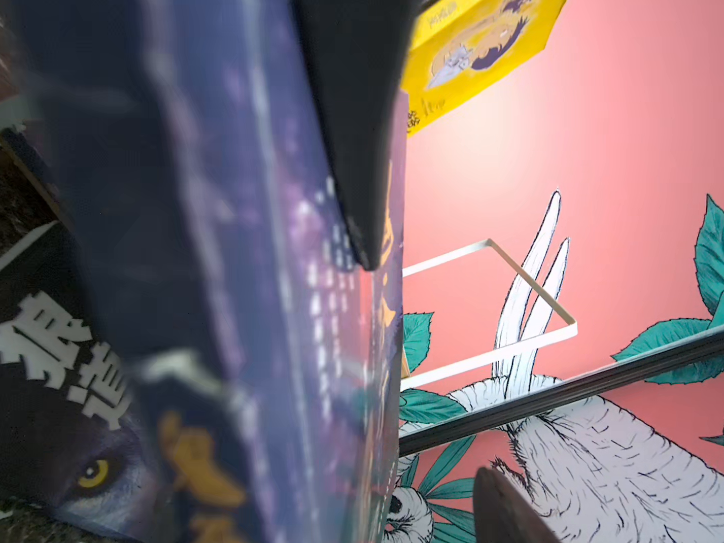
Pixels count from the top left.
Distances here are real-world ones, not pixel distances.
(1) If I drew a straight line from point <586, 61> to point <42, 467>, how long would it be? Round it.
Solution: 76 cm
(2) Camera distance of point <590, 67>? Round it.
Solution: 55 cm
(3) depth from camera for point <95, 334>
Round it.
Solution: 24 cm
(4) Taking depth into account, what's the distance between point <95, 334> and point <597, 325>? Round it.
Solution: 86 cm
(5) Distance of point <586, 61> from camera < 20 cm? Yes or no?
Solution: No
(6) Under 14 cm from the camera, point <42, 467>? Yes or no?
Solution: No
